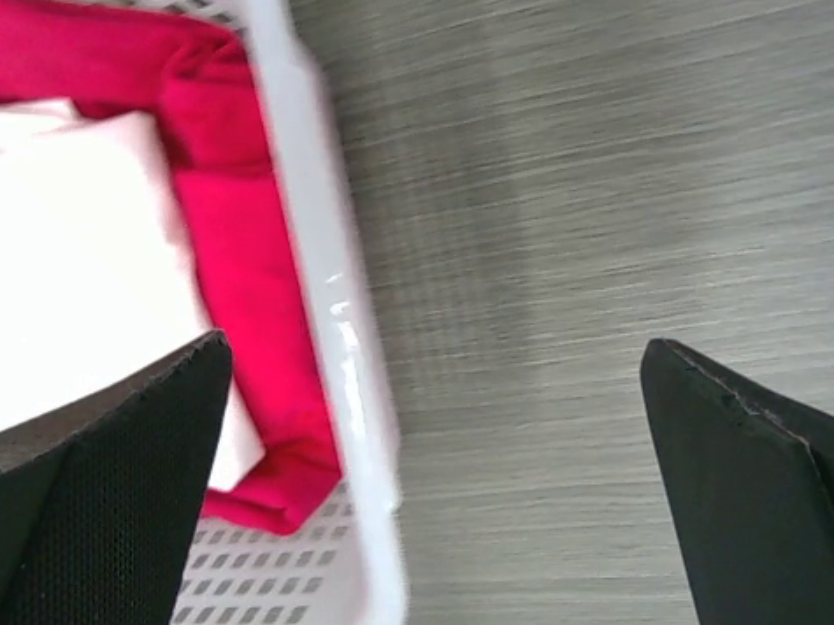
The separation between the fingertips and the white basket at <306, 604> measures 16 centimetres.
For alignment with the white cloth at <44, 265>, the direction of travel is left.
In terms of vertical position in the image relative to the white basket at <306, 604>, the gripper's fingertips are further up.
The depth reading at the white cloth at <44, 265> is 28 centimetres.
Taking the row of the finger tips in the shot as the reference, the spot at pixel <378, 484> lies below it.
